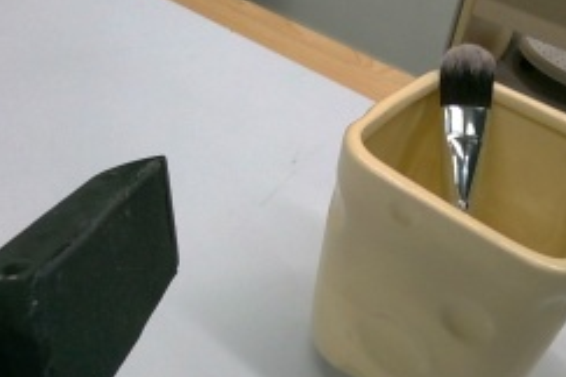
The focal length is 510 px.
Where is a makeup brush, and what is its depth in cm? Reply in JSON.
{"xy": [469, 61], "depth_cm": 19.0}
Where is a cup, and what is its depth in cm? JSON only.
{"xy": [453, 287], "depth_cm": 14.0}
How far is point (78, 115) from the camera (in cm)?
31.4
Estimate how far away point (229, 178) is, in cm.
29.1
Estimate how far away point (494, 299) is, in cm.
13.4
